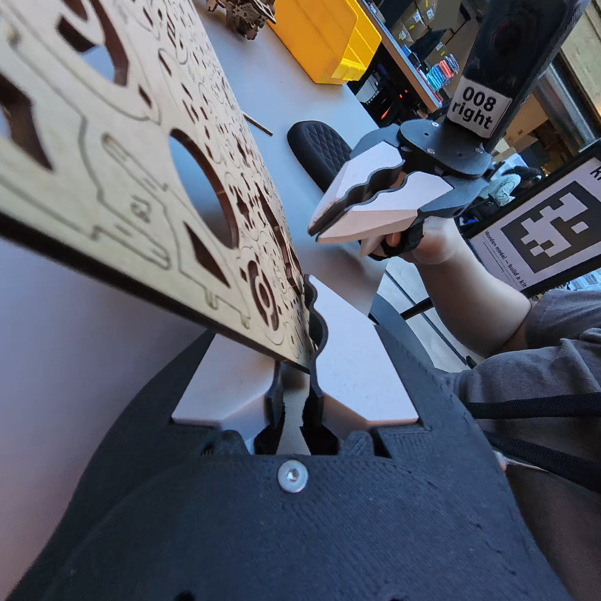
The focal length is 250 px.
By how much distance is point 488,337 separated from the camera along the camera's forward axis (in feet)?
1.07

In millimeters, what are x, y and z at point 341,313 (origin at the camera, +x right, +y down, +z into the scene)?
(16, 5, 102)

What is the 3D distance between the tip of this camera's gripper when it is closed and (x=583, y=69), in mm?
7607

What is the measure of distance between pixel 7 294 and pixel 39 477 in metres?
0.07

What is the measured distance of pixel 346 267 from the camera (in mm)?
254

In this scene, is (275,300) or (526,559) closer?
(526,559)

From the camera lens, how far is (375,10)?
4603 mm

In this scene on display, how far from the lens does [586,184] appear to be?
0.53 meters

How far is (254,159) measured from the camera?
120 millimetres

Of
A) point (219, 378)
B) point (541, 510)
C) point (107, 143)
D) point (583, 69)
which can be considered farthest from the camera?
point (583, 69)

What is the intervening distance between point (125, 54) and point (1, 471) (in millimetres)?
119

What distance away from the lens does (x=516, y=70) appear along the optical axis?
0.504 feet

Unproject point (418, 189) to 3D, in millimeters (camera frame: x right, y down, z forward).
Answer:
(79, -74, 168)

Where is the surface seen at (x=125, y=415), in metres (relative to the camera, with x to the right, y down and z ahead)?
(-0.046, 0.030, 0.066)

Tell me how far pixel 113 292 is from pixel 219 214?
8.7 cm

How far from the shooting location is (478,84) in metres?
0.17

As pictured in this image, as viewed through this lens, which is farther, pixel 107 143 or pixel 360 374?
pixel 360 374

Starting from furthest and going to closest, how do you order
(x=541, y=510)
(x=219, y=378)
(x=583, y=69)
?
1. (x=583, y=69)
2. (x=541, y=510)
3. (x=219, y=378)

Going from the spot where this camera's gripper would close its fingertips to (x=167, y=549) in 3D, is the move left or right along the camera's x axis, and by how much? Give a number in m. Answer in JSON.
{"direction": "left", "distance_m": 0.021}

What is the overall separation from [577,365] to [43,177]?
32.0cm

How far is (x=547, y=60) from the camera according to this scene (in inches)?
5.84

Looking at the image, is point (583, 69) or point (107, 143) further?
point (583, 69)

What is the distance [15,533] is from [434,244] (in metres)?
0.28

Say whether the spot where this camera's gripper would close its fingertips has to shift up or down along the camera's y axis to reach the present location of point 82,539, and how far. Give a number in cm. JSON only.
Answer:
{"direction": "down", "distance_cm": 5.8}

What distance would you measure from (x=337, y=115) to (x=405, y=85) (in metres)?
1.32

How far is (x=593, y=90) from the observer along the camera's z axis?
14.494ft

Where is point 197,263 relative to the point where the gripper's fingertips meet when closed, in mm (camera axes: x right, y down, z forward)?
(-19, 7, -104)
